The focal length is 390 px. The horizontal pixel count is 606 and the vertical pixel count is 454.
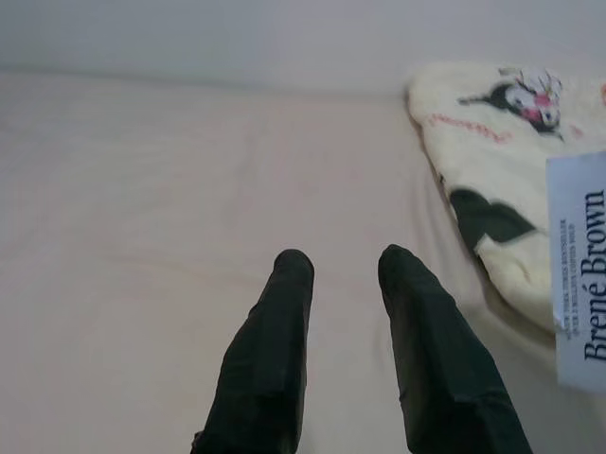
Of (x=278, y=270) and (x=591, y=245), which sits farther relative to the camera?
(x=591, y=245)

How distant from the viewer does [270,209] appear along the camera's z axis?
1.877ft

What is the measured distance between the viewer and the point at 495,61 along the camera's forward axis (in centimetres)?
84.5

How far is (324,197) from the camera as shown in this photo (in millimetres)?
597

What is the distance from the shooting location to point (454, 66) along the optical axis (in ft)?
2.76

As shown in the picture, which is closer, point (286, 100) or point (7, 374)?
point (7, 374)

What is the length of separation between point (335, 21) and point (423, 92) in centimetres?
24.4

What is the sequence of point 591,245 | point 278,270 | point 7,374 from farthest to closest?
point 7,374 > point 591,245 > point 278,270

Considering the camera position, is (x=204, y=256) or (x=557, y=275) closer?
(x=557, y=275)

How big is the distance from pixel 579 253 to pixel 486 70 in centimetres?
71.4

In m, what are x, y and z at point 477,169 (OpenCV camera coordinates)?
(0.253, -0.086, 0.571)

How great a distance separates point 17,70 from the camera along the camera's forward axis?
940 mm

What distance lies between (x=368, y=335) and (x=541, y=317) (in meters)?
0.17

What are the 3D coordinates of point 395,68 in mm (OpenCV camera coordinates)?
(201, -361, 873)

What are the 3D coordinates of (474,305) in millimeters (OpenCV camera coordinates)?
(193, 89, 442)

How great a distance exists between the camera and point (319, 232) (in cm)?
53.5

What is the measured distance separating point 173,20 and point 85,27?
0.21m

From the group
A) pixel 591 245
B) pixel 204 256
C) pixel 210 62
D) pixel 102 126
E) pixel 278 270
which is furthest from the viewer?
pixel 210 62

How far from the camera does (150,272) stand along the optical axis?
470 mm

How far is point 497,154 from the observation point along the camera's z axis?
61.2 cm

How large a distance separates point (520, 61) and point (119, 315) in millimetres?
918

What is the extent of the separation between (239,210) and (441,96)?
0.49 m

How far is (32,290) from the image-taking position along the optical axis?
44.5 centimetres
